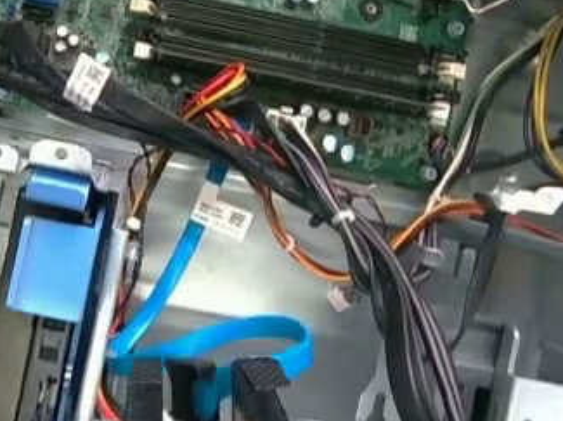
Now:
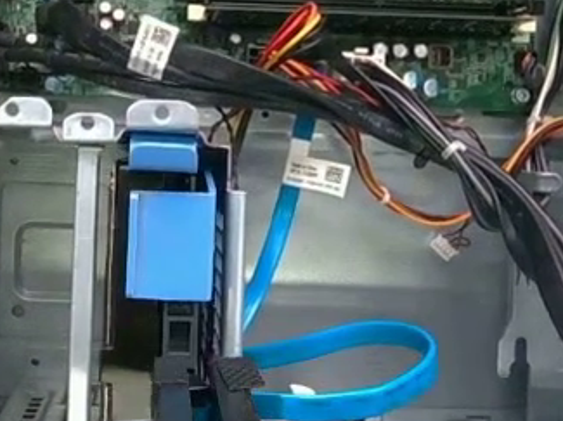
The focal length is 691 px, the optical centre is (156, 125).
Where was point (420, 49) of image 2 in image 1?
[343, 117]
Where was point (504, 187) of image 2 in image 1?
[381, 259]
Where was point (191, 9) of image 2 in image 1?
[138, 47]
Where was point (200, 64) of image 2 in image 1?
[126, 105]
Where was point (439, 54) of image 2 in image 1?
[360, 123]
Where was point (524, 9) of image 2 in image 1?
[441, 96]
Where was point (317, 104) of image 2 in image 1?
[228, 157]
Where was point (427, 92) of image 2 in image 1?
[343, 157]
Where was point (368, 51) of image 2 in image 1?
[293, 111]
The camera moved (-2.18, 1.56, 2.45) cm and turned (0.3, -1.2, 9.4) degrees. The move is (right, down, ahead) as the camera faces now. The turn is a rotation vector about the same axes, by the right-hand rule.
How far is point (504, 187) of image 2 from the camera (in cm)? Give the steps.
Match in image 1: (381, 259)
Lens distortion: small
With the camera's turn undone = (381, 259) rotated by (-0.3, 1.2, -9.4) degrees = (417, 224)
Disparity in x = 417 − 504 = -87 px
Pixels from centre = 417 − 156 = 261 px
Depth = (focal length × move right − pixels from centre × move ahead) ÷ disparity = (691 × (-2.18) − 261 × 2.45) ÷ (-87) = (-1506.38 − 639.45) ÷ (-87) = -2145.83 ÷ (-87) = 24.7 cm
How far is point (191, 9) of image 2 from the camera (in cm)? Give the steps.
Match in image 1: (138, 47)
Lens distortion: small
With the camera's turn undone = (138, 47) rotated by (-0.3, 1.2, -9.4) degrees = (140, 53)
Disparity in x = 140 − 191 = -51 px
Pixels from centre = 140 − 156 = -16 px
Depth = (focal length × move right − pixels from centre × move ahead) ÷ disparity = (691 × (-2.18) − (-16) × 2.45) ÷ (-51) = (-1506.38 − (-39.2)) ÷ (-51) = -1467.18 ÷ (-51) = 28.8 cm
